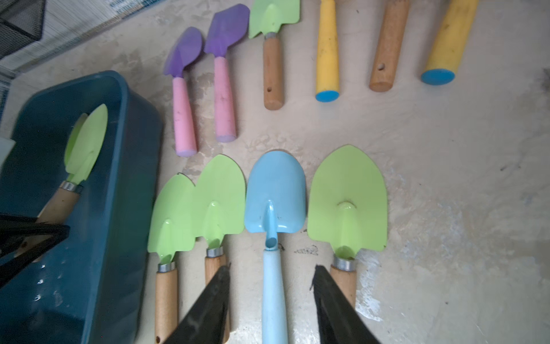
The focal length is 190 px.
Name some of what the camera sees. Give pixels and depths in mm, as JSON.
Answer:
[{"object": "light blue shovel", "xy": [275, 193], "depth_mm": 205}]

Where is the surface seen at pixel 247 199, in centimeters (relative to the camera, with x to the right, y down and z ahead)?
(-2.7, 3.0, 21.9)

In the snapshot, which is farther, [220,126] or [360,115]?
[220,126]

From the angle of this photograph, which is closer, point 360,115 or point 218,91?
point 360,115

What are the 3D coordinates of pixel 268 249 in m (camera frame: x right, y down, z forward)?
(-0.004, 0.073, 0.192)

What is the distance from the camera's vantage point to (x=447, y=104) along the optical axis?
0.609 ft

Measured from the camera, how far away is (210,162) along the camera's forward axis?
0.26 meters

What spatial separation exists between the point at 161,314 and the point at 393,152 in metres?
0.30

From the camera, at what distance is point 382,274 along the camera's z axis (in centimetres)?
17.8

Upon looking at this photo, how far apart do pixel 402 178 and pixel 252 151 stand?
0.537 feet

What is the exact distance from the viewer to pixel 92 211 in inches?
12.38

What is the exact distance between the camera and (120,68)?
0.36 m

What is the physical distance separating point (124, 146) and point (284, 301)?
0.776 feet

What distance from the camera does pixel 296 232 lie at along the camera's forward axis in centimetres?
19.5

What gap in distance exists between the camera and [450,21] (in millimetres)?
174

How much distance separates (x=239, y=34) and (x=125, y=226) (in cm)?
26.4

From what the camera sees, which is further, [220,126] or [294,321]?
[220,126]

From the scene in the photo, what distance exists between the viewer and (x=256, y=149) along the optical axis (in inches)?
9.55
